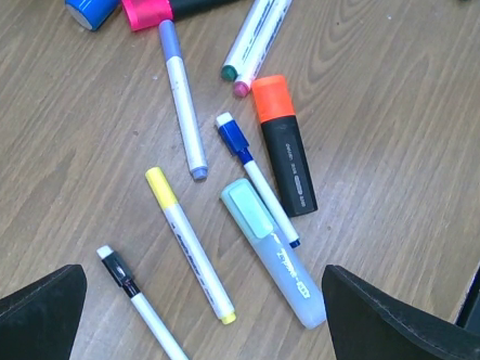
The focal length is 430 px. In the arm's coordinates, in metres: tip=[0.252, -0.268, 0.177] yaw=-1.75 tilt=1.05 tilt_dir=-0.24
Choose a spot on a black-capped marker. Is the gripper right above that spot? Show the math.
Black-capped marker: at (145, 310)
Where the gripper would land: (189, 286)
Error right in the picture ≈ -0.031 m
Error up in the picture ≈ -0.017 m
Picture right, in the arm's axes = (cos(yaw), sin(yaw)) = (cos(-1.75), sin(-1.75)) = (-0.178, -0.984)
Picture up, in the arm's axes = (-sin(yaw), cos(yaw)) = (0.984, -0.178)
Move = error right · picture right + error up · picture up = -0.031 · (-0.178, -0.984) + (-0.017) · (0.984, -0.178) = (-0.011, 0.034) m
Goal = tip + move = (0.252, -0.268) + (-0.011, 0.034) = (0.241, -0.234) m
Length of the move = √((-0.011)² + 0.034²) = 0.036 m
Lined up (within 0.02 m)? 0.036 ≥ 0.02, so no
